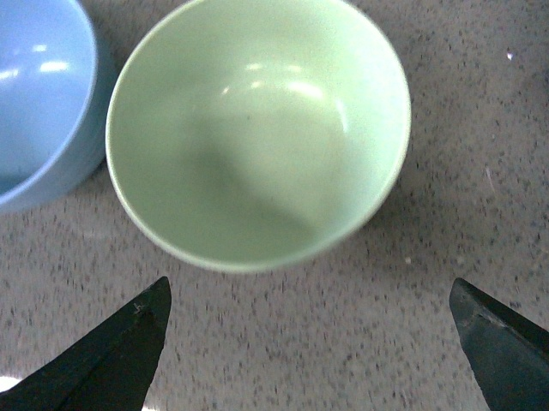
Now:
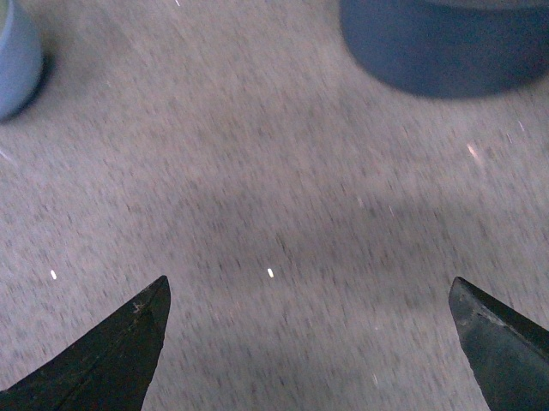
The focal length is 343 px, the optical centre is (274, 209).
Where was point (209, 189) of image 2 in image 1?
[391, 341]
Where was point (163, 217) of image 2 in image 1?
[322, 375]
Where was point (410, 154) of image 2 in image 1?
out of view
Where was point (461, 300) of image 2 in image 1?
on the gripper
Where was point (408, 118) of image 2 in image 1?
out of view
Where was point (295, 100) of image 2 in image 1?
[513, 215]
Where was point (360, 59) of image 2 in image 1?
out of view
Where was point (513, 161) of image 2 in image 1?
out of view
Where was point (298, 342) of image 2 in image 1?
out of view
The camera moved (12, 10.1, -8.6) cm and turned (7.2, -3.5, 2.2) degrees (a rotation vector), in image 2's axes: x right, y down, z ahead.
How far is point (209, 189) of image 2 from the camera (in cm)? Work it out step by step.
In image 1: (391, 341)
Lens distortion: small
With the camera's turn undone = (391, 341) rotated by (-7.2, 3.5, -2.2) degrees = (429, 392)
Disparity in x = 429 - 209 = 220 px
Pixels from centre = 429 - 274 = 155 px
Depth = (focal length · move right - pixels from centre · move ahead) / disparity = (343 · 12 - 155 · (-8.6)) / 220 = (4116 - (-1333)) / 220 = 5449 / 220 = 24.8 cm
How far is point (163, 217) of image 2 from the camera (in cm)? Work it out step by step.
In image 1: (322, 375)
Lens distortion: small
With the camera's turn undone = (322, 375) rotated by (-7.2, 3.5, -2.2) degrees = (356, 432)
Disparity in y = 432 - 217 = 215 px
Pixels from centre = 432 - 209 = 223 px
Depth = (focal length · move down - pixels from centre · move ahead) / disparity = (343 · 10.1 - 223 · (-8.6)) / 215 = (3464.3 - (-1917.8)) / 215 = 5382.1 / 215 = 25.0 cm
